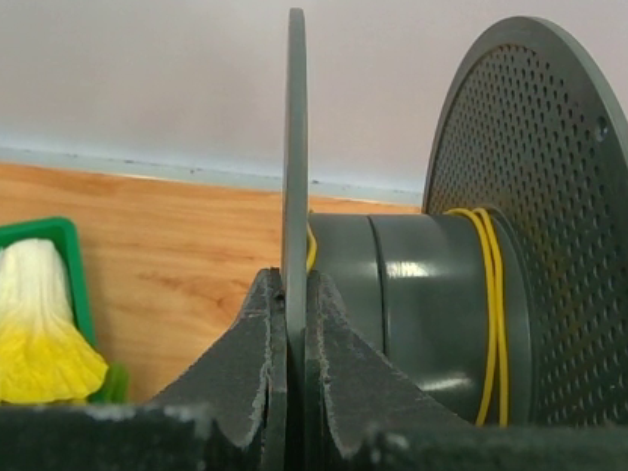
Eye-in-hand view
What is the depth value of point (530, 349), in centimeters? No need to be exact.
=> 16 centimeters
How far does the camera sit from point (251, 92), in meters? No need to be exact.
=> 0.69 meters
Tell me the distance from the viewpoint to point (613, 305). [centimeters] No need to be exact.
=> 13 centimeters
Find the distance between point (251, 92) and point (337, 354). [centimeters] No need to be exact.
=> 62 centimeters
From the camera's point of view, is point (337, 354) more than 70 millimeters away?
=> Yes
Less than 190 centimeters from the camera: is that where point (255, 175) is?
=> Yes
